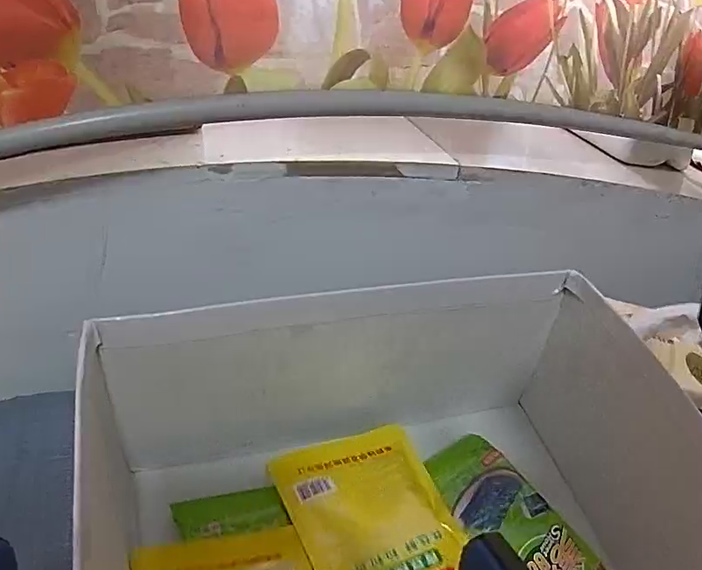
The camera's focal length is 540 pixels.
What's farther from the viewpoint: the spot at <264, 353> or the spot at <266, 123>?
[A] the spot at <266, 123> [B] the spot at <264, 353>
[A]
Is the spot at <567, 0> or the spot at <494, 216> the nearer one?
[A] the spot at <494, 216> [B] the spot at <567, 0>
[B]
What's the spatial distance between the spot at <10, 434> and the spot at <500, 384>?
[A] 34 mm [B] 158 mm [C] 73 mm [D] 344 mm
[D]
